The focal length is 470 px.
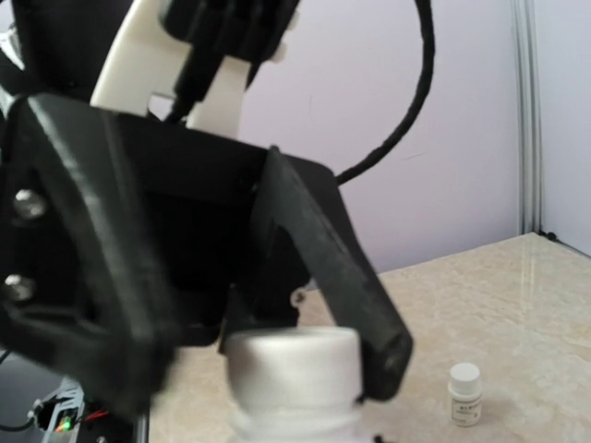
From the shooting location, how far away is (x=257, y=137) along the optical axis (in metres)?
0.73

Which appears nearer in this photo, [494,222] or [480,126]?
[480,126]

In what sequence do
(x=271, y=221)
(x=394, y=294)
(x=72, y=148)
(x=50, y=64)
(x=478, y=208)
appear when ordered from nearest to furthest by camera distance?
(x=72, y=148) < (x=271, y=221) < (x=50, y=64) < (x=394, y=294) < (x=478, y=208)

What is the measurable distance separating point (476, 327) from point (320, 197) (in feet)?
1.80

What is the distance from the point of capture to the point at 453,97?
78.2 cm

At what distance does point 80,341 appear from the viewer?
8.5cm

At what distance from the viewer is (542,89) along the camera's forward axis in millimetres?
776

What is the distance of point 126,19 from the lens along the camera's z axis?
0.439ft

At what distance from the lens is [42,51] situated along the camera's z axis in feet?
0.57

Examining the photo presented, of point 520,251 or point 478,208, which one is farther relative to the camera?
point 478,208

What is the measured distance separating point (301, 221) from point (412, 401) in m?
0.44

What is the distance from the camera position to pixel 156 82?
142 millimetres

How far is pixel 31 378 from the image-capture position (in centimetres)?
62.2

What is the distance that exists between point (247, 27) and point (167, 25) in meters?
0.02

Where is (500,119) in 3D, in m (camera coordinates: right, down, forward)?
(0.386, -0.189, 0.817)

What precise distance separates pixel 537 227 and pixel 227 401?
69.0 centimetres

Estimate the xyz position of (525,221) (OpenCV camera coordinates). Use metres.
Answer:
(0.467, -0.002, 0.878)

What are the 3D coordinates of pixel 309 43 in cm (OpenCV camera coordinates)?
(2.9, -27.4, 69.7)

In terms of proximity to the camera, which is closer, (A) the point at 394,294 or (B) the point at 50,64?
(B) the point at 50,64

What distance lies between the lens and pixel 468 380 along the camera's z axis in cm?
41.7

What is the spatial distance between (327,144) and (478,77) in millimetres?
305

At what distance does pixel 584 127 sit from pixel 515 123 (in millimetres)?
146

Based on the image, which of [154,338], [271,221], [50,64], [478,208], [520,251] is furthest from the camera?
[478,208]
